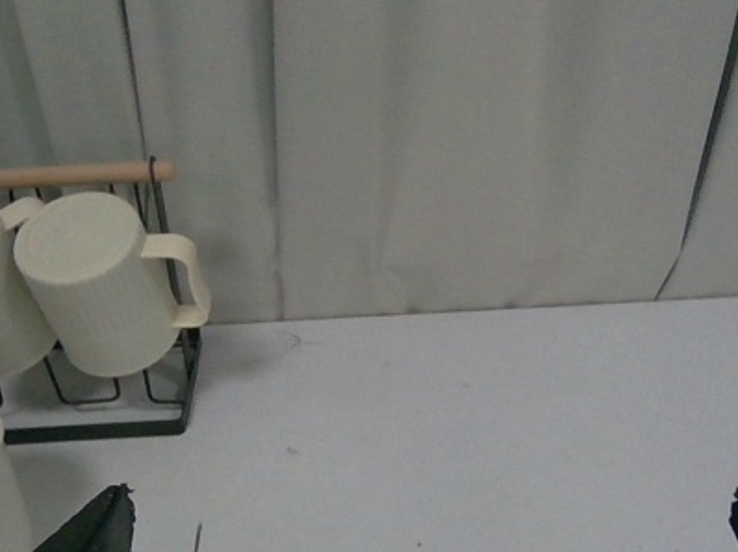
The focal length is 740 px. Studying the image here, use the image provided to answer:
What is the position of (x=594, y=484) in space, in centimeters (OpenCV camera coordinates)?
(14.3, 13.3, 46.6)

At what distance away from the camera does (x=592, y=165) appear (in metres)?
0.58

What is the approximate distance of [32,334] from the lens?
46.2 cm

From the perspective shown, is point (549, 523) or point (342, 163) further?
point (342, 163)

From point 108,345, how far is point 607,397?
0.35 meters

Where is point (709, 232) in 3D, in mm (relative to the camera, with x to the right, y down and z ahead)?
(281, -35, 621)

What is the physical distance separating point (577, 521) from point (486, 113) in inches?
11.38

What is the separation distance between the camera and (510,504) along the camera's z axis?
450mm

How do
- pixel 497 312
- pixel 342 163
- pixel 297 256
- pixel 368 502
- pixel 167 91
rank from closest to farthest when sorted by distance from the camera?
1. pixel 368 502
2. pixel 167 91
3. pixel 342 163
4. pixel 297 256
5. pixel 497 312

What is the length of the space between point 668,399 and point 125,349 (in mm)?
387

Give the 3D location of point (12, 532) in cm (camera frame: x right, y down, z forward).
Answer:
(-19.3, 13.8, 38.2)

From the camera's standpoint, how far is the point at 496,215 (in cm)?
59.7

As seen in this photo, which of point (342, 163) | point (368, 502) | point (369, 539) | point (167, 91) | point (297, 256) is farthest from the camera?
point (297, 256)

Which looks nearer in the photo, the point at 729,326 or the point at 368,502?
the point at 368,502

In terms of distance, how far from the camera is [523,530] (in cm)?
43.0

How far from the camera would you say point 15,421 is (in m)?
0.52

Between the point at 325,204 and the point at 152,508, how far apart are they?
0.841ft

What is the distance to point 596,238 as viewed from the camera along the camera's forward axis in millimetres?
617

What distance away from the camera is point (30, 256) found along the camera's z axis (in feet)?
1.37

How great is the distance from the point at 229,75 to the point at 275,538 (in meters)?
0.31

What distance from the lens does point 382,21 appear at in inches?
19.72

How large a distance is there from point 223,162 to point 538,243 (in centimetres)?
26.3

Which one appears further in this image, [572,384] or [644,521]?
[572,384]
